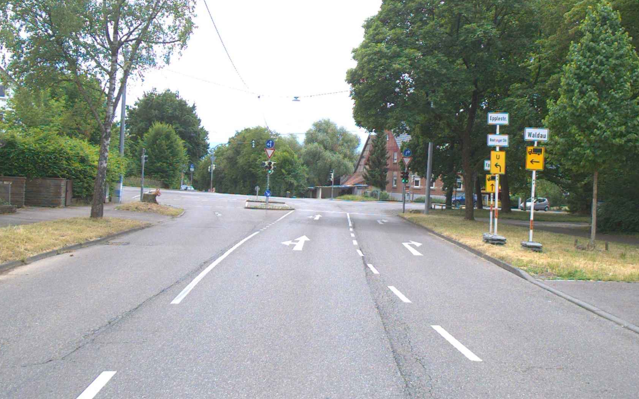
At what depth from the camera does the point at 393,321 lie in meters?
7.48

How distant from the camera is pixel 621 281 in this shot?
11667 mm

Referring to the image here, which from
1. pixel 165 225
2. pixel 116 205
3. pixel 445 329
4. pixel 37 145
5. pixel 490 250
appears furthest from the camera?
pixel 116 205

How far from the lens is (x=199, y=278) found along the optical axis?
10.3 m

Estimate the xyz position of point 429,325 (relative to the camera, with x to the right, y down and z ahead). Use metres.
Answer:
(1.32, 1.44, 7.35)

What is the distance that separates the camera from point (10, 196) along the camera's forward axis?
80.0ft

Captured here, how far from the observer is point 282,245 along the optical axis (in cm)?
1677

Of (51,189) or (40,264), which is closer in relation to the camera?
(40,264)

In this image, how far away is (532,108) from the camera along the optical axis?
94.3ft

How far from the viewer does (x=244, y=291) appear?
367 inches

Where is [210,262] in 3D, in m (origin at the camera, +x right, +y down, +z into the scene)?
(-2.24, 1.23, 12.65)

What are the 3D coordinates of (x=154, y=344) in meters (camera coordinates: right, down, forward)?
(-1.65, 1.38, 6.17)

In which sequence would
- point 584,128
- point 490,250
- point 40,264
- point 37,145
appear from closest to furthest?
point 40,264, point 490,250, point 584,128, point 37,145

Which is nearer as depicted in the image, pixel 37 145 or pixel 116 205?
pixel 37 145

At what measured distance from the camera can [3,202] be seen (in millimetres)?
21405

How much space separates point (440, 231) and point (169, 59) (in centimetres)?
1199

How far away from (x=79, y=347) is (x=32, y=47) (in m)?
12.9

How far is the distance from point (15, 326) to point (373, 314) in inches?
167

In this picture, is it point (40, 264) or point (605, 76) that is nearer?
point (40, 264)

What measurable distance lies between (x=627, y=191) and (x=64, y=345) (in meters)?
28.7

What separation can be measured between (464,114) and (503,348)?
1238 inches

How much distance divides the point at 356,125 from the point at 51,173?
1680 cm

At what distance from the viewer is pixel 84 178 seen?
95.6 ft
